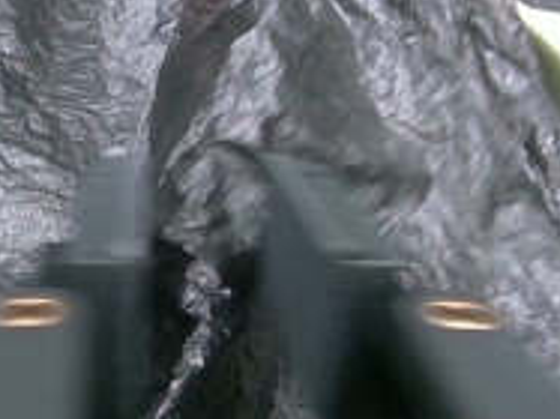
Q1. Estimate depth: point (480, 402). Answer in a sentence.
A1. The distance between the lens and point (480, 402) is 61 mm.

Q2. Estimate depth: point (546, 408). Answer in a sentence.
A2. The distance between the lens and point (546, 408) is 62 mm.

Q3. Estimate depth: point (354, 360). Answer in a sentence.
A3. The distance between the lens and point (354, 360) is 79 mm.

